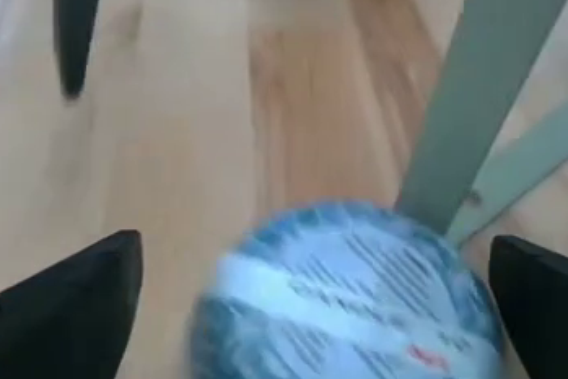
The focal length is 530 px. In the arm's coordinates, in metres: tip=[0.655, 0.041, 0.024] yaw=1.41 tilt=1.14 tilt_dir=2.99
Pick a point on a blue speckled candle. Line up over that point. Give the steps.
Blue speckled candle: pixel (349, 329)
Where the gripper would land: (321, 254)
Gap right in the image ≈ 0.003 m
Gap up in the image ≈ -0.022 m
Image right, in the arm's axes = (cos(yaw), sin(yaw)) = (cos(1.41), sin(1.41)) = (0.160, 0.987)
Image up, in the arm's axes = (-sin(yaw), cos(yaw)) = (-0.987, 0.160)
Move = gap right × image right + gap up × image up = 0.003 × (0.160, 0.987) + (-0.022) × (-0.987, 0.160) = (0.022, -0.001) m
Goal = tip + move = (0.655, 0.041) + (0.022, -0.001) = (0.677, 0.040) m
Distance to move = √(0.022² + (-0.001)²) = 0.022 m
Lined up to begin with (within 0.02 m)? 0.022 ≥ 0.02, so no
